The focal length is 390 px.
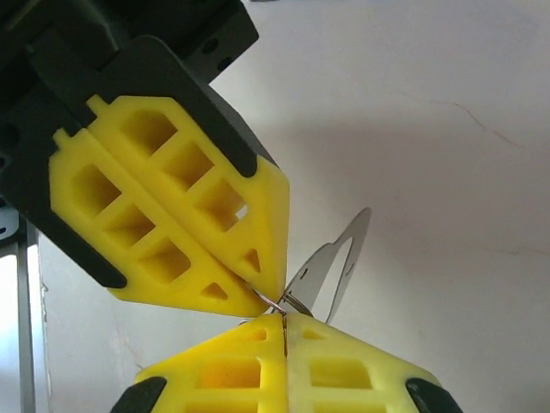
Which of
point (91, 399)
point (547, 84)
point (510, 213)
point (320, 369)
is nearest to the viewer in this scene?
point (320, 369)

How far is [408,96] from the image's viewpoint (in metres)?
0.384

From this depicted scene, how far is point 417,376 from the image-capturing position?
0.065 meters

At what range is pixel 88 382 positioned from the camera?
0.902 feet

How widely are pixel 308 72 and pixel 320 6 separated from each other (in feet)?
0.414

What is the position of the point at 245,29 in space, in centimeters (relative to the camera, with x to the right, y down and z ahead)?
(-1.0, -6.1, 13.2)

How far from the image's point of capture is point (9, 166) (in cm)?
9.3

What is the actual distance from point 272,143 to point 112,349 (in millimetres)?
219

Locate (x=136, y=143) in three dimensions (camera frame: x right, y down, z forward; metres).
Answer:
(-0.033, -0.015, 0.091)

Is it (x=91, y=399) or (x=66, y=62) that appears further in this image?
(x=91, y=399)

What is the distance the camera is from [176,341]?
28.4 cm

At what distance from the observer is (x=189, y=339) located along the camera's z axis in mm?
283

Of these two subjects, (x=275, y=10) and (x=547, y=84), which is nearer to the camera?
(x=547, y=84)

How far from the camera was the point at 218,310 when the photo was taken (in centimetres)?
9.9

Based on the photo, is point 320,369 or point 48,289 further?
point 48,289

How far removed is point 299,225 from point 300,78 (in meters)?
0.181

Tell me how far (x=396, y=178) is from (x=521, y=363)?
162 mm

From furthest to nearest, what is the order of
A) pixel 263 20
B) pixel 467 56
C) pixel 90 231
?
1. pixel 263 20
2. pixel 467 56
3. pixel 90 231

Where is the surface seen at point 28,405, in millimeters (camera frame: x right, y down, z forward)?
(-170, 137, 272)

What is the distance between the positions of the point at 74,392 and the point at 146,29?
10.30 inches

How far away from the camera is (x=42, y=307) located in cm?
31.0

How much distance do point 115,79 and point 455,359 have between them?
0.862ft

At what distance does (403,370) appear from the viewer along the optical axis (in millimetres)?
66
